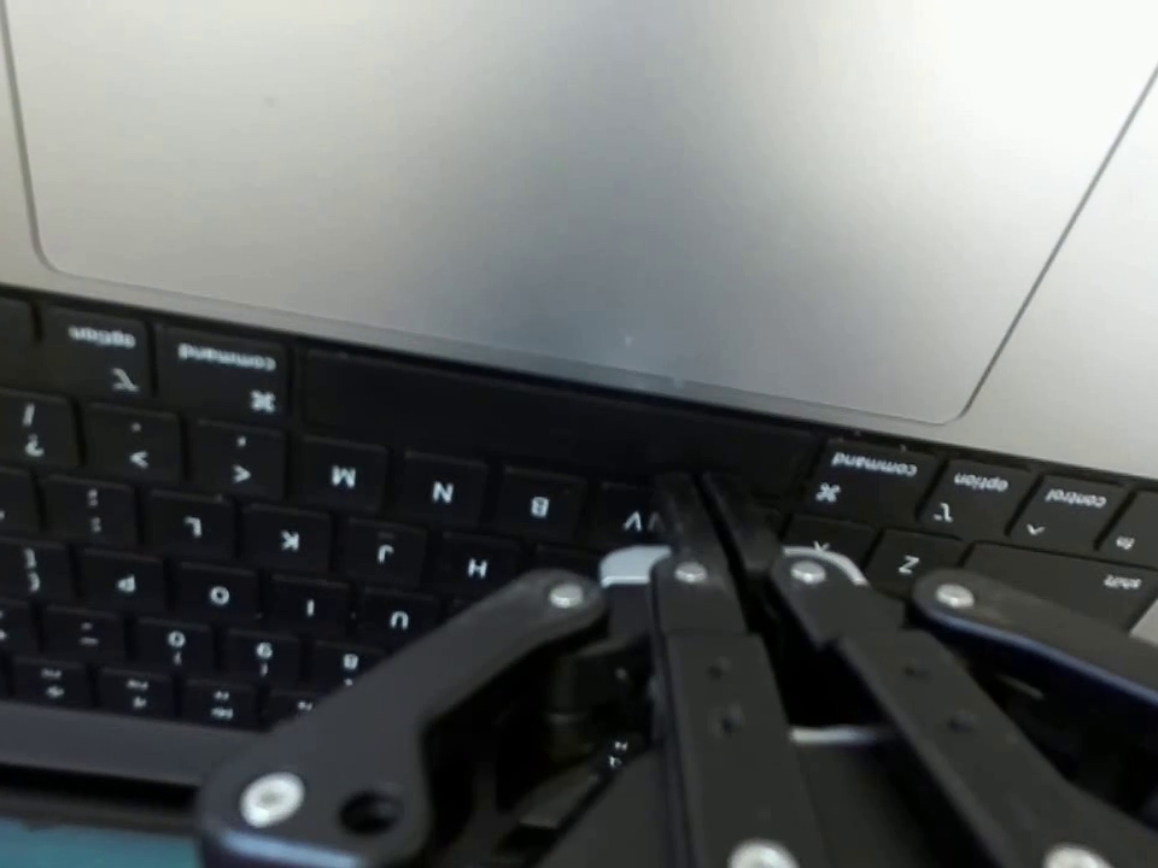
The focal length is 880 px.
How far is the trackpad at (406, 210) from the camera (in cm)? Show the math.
Physical size: about 16.2 cm
Edge pixels: (34, 210), (1071, 210)
Size in pixels = 1071 - 34 = 1037 px
Depth = focal length * physical size / size in pixels = 880 * 16.2 / 1037 = 13.7 cm
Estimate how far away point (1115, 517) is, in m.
0.174
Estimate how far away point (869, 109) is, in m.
0.129
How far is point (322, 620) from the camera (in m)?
0.190
